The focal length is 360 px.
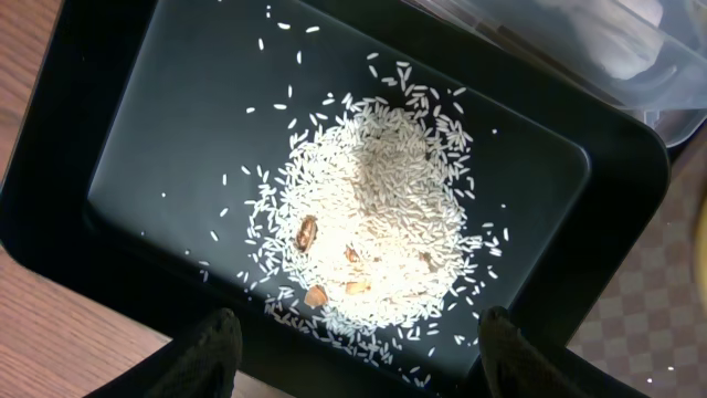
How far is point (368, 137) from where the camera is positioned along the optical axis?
0.635 ft

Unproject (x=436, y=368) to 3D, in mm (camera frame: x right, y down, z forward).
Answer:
(49, 102, 216)

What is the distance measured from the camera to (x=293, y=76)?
0.19 m

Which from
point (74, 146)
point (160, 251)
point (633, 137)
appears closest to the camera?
point (633, 137)

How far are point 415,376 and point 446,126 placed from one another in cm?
14.9

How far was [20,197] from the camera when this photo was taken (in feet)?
0.57

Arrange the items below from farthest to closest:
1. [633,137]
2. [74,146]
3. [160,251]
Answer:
[160,251] > [74,146] > [633,137]

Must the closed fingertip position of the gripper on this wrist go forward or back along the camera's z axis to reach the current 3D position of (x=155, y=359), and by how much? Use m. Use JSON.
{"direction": "back", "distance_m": 0.029}

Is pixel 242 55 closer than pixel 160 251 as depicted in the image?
Yes

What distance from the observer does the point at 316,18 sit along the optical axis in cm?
18.7

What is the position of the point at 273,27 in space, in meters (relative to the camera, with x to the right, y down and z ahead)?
(-0.044, -0.091, 0.188)

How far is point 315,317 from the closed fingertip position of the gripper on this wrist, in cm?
12.5

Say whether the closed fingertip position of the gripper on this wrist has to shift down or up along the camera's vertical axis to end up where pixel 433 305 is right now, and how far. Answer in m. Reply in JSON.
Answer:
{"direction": "down", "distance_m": 0.028}

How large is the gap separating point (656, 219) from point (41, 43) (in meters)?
0.36

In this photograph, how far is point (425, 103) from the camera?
7.50 inches

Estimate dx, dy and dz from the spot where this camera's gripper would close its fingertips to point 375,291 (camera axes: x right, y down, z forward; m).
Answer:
(0.012, 0.018, 0.109)

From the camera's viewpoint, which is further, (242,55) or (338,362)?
(338,362)

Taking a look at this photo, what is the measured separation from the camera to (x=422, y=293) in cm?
20.5

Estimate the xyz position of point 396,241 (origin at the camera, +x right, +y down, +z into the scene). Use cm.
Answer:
(2.2, 2.3, 19.8)

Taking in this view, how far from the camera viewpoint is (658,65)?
0.18 metres

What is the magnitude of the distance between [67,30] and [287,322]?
0.18 m

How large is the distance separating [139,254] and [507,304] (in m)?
0.22

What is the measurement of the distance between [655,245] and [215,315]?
9.04 inches

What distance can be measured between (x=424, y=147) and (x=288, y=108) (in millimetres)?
76

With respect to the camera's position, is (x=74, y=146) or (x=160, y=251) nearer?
(x=74, y=146)

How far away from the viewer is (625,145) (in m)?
0.17

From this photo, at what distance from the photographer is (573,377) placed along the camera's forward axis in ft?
0.20
